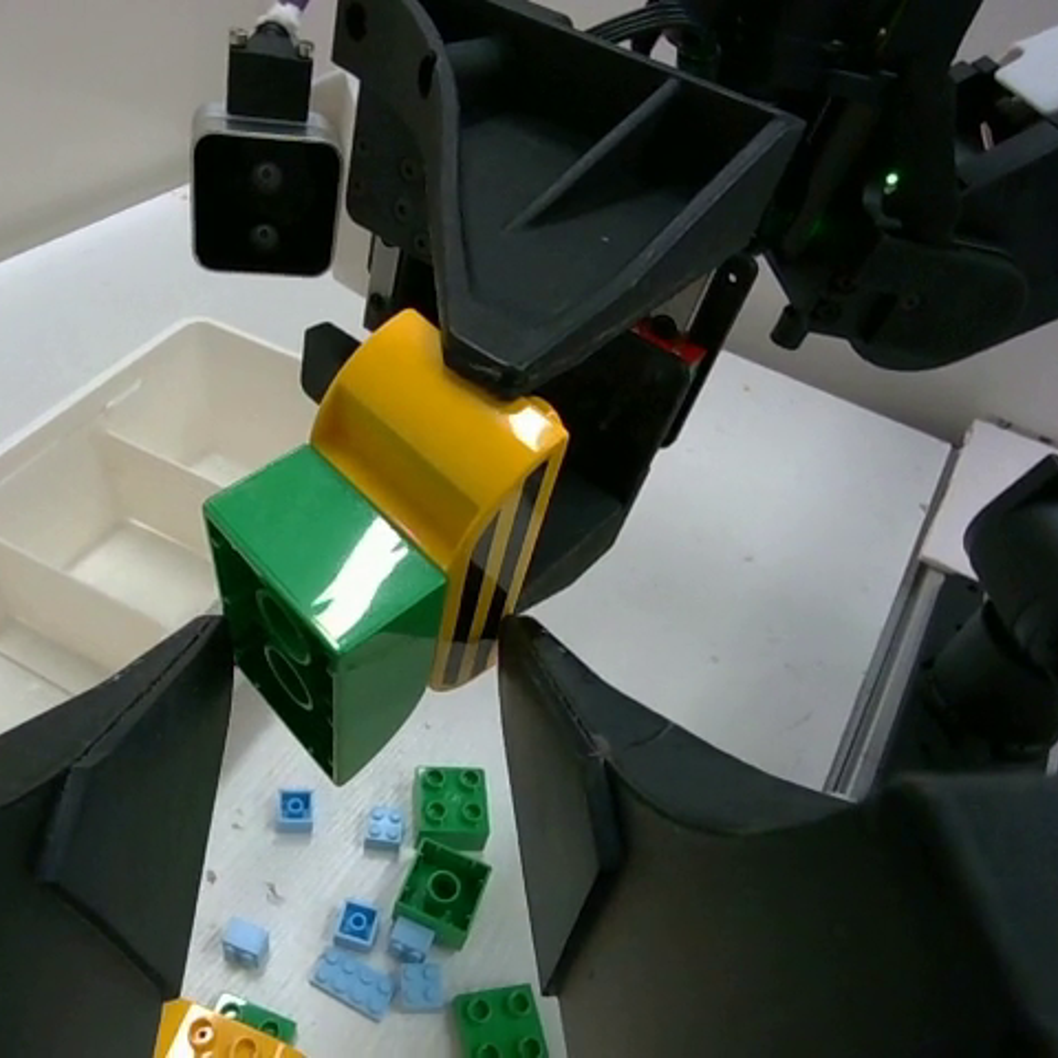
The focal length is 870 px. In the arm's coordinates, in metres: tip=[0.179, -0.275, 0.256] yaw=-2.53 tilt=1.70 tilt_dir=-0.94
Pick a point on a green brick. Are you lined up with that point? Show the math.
Green brick: at (331, 618)
Going straight down, the gripper lands at: (378, 635)
Offset right in the image ~ -0.007 m
Offset up in the image ~ -0.026 m
Image right, in the arm's axes = (cos(yaw), sin(yaw)) = (cos(-2.53), sin(-2.53)) = (-0.819, -0.574)
Image up, in the arm's axes = (-sin(yaw), cos(yaw)) = (0.574, -0.819)
Move = offset right * image right + offset up * image up = -0.007 * (-0.819, -0.574) + (-0.026) * (0.574, -0.819) = (-0.009, 0.025) m
New position = tip + move = (0.179, -0.275) + (-0.009, 0.025) = (0.170, -0.250) m
Length of the move = sqrt((-0.009)**2 + 0.025**2) = 0.027 m
Lined up (within 0.02 m)? 0.027 >= 0.02, so no
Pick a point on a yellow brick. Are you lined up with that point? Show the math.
Yellow brick: at (430, 452)
Going straight down, the gripper lands at: (378, 635)
Offset right in the image ~ 0.005 m
Offset up in the image ~ -0.007 m (as if seen from straight overhead; perspective puts the point's pixel above the landing spot)
Image right, in the arm's axes = (cos(yaw), sin(yaw)) = (cos(-2.53), sin(-2.53)) = (-0.819, -0.574)
Image up, in the arm's axes = (-sin(yaw), cos(yaw)) = (0.574, -0.819)
Move = offset right * image right + offset up * image up = 0.005 * (-0.819, -0.574) + (-0.007) * (0.574, -0.819) = (-0.008, 0.003) m
New position = tip + move = (0.179, -0.275) + (-0.008, 0.003) = (0.171, -0.272) m
Length of the move = sqrt((-0.008)**2 + 0.003**2) = 0.009 m
Lined up (within 0.02 m)? 0.009 < 0.02, so yes
